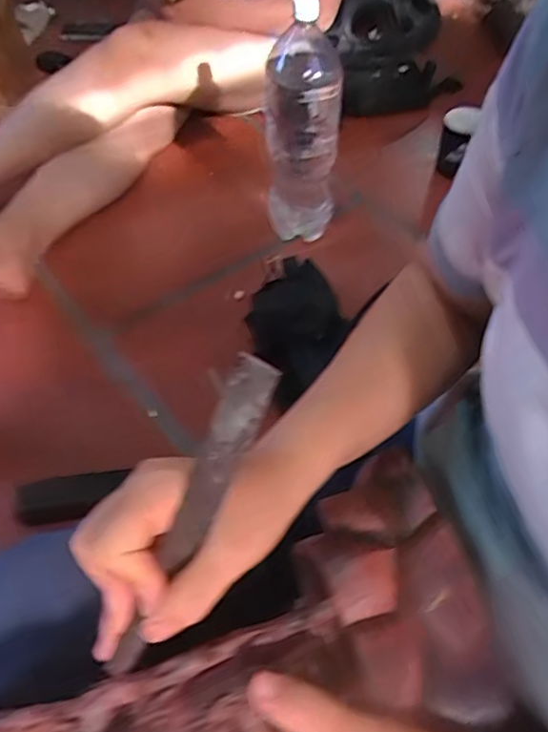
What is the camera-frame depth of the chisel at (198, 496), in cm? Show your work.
Opposite edges: (260, 358), (128, 671)
Actual size across the view ≈ 16.2 cm
Size in pixels = √((260 − 128)² + (671 − 358)²) = 340 px
Focal length ≈ 560 px
Distance = focal length × actual size ÷ size in pixels = 560 × 16.2 ÷ 340 = 26.7 cm
